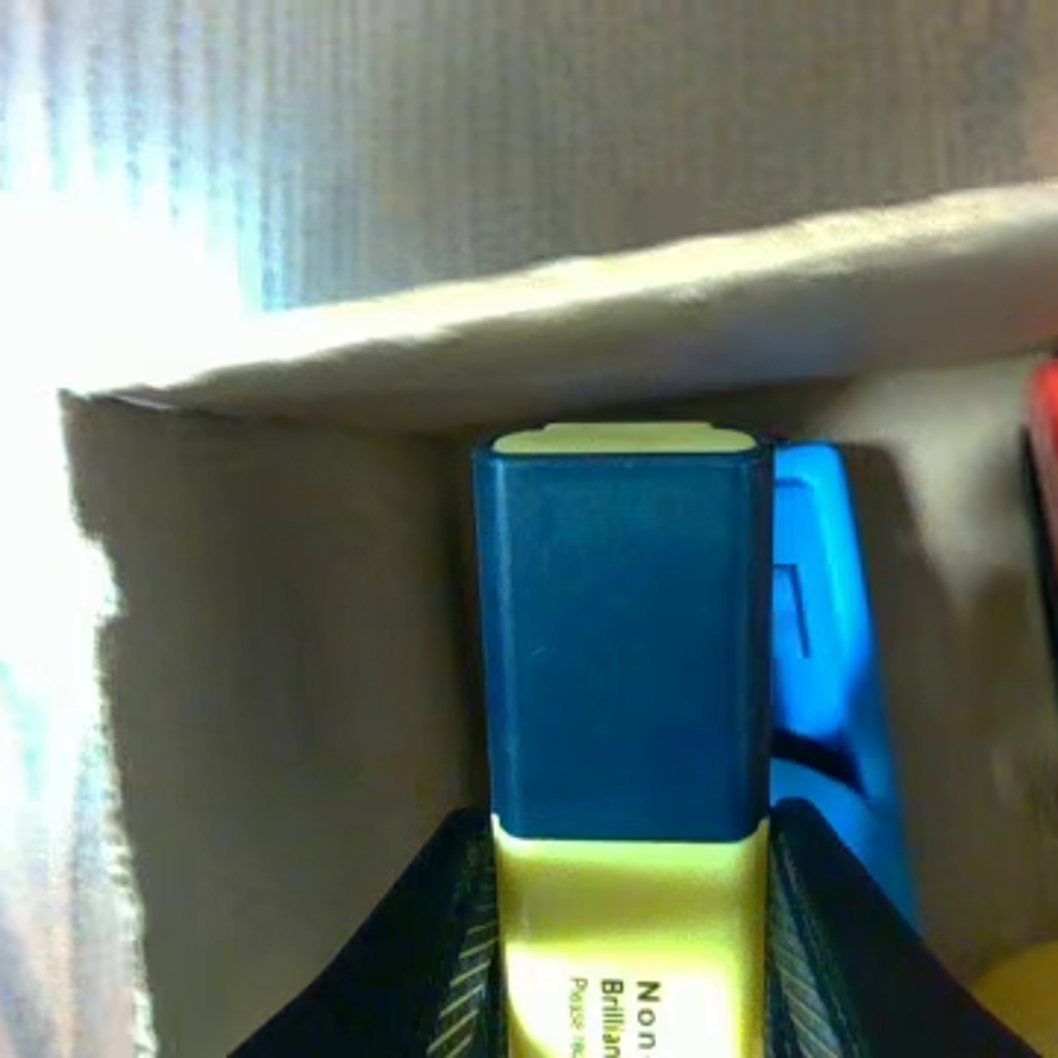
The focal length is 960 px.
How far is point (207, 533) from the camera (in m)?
0.093
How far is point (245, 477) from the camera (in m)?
0.099
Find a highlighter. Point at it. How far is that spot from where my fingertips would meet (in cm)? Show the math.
Where the fingertips would meet: at (638, 874), depth ≈ 9.5 cm
Highlighter: at (621, 504), depth ≈ 7.4 cm
Ahead = object depth - fingertip depth = 7.4 - 9.5 = -2.1 cm
Right of the fingertips ≈ -0.1 cm
Down from the fingertips ≈ -3.6 cm
Straight-line distance = √(ahead² + right² + down²) = √((-2.1)² + (-0.1)² + (-3.6)²) = 4.2 cm
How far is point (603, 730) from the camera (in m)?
0.076
